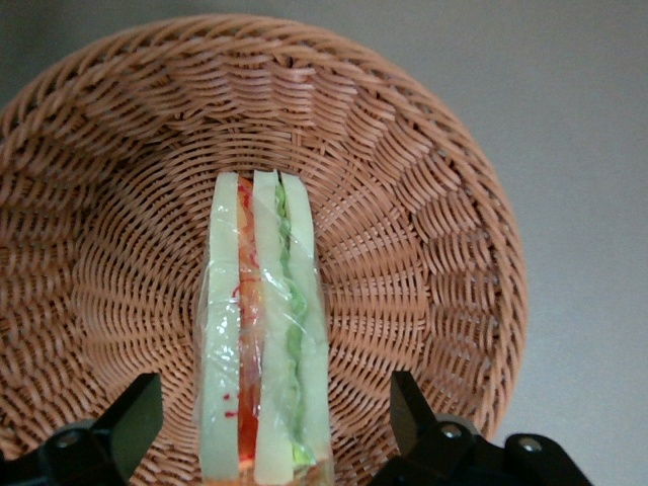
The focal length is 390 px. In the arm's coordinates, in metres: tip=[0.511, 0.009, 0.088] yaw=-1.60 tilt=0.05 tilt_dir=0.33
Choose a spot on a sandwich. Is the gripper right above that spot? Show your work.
Sandwich: pixel (263, 334)
Going straight down, the gripper lands at: (297, 373)
Gap right in the image ≈ -0.012 m
Gap up in the image ≈ 0.021 m
Image right, in the arm's axes = (cos(yaw), sin(yaw)) = (cos(-1.60), sin(-1.60)) = (-0.029, -1.000)
Image up, in the arm's axes = (-sin(yaw), cos(yaw)) = (1.000, -0.029)
Move = gap right × image right + gap up × image up = -0.012 × (-0.029, -1.000) + 0.021 × (1.000, -0.029) = (0.021, 0.011) m
New position = tip + move = (0.511, 0.009) + (0.021, 0.011) = (0.532, 0.020) m
Distance to move = √(0.021² + 0.011²) = 0.024 m
Lined up (within 0.02 m)? 0.024 ≥ 0.02, so no
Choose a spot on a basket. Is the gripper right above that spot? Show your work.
Basket: pixel (425, 253)
Going straight down, the gripper lands at: (297, 373)
Gap right in the image ≈ 0.069 m
Gap up in the image ≈ 0.041 m
Image right, in the arm's axes = (cos(yaw), sin(yaw)) = (cos(-1.60), sin(-1.60)) = (-0.029, -1.000)
Image up, in the arm's axes = (-sin(yaw), cos(yaw)) = (1.000, -0.029)
Move = gap right × image right + gap up × image up = 0.069 × (-0.029, -1.000) + 0.041 × (1.000, -0.029) = (0.039, -0.070) m
New position = tip + move = (0.511, 0.009) + (0.039, -0.070) = (0.550, -0.061) m
Distance to move = √(0.039² + (-0.070)²) = 0.080 m
Lined up (within 0.02 m)? 0.080 ≥ 0.02, so no
